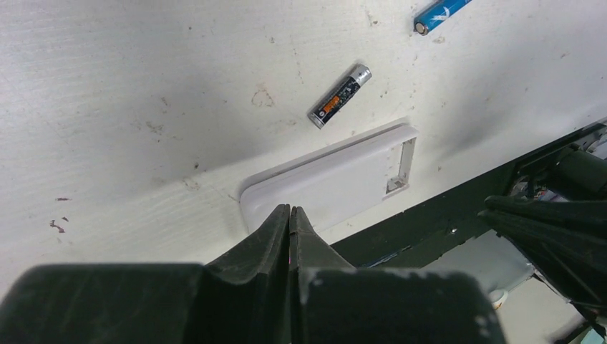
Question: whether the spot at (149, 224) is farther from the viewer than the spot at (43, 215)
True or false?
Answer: True.

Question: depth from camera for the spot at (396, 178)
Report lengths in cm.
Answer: Approx. 22.9 centimeters.

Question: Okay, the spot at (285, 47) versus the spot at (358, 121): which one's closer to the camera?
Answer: The spot at (285, 47).

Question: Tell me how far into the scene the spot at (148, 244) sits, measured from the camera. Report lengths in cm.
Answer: Approx. 17.4 centimeters.

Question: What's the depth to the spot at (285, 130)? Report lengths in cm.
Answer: Approx. 17.6 centimeters.

